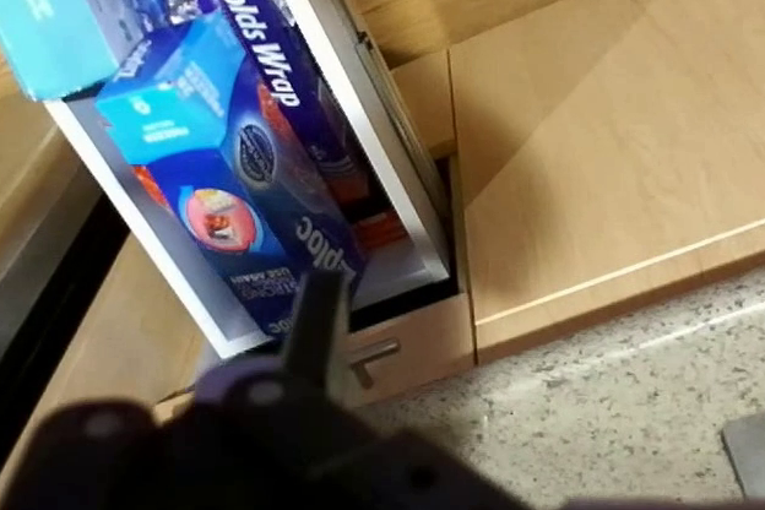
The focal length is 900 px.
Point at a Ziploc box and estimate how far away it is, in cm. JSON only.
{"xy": [190, 110], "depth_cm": 69.0}
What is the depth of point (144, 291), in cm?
86.4
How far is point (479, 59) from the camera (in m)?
1.198
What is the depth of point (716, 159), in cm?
75.9
